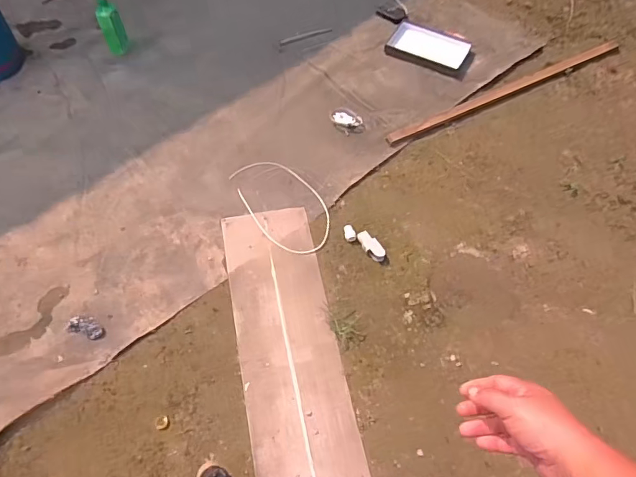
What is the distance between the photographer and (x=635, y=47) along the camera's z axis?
200.4cm

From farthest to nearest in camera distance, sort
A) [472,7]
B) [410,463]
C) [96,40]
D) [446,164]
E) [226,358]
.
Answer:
[472,7] → [96,40] → [446,164] → [226,358] → [410,463]

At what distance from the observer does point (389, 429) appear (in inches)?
48.04

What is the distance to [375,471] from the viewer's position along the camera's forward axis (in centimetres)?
116.0

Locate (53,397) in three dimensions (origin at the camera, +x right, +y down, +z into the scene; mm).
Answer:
(-726, 437, 1198)

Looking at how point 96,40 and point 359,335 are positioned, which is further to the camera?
point 96,40

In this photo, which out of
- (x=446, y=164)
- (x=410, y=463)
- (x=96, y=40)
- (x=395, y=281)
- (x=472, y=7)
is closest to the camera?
(x=410, y=463)

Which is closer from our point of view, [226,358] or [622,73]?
[226,358]

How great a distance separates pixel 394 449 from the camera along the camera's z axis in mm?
1194

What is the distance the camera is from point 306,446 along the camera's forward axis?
1182 millimetres

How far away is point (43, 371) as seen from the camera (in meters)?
1.224

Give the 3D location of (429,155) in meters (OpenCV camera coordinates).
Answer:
(0.398, -0.296, 1.694)

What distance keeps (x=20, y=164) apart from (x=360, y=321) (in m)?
1.318

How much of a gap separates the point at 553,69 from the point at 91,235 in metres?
1.876

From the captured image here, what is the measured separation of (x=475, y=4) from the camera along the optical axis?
212.6cm

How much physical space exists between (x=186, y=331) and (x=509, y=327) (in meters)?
0.955

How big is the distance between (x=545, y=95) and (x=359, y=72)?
723 millimetres

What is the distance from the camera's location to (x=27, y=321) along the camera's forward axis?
1291mm

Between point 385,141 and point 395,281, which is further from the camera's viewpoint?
point 385,141

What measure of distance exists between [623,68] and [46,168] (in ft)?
7.446

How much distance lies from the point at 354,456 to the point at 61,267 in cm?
102.9

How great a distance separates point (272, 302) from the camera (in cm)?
138.0

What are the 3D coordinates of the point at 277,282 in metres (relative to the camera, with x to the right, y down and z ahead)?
(-0.128, 0.141, 1.418)
